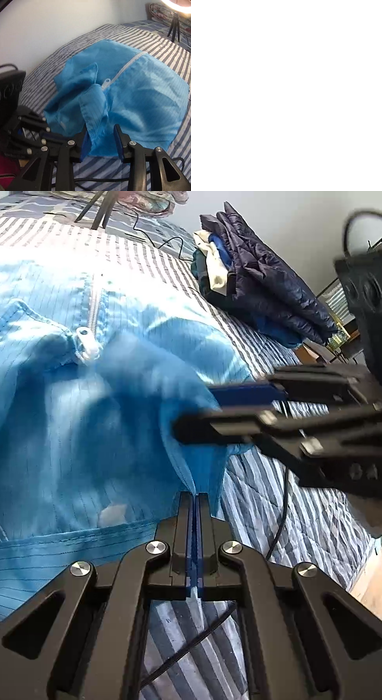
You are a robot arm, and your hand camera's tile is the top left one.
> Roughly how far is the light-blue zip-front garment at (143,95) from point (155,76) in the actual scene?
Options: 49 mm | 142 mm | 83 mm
49 mm
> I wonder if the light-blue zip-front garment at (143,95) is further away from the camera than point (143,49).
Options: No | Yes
No
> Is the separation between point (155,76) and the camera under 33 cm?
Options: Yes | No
Yes
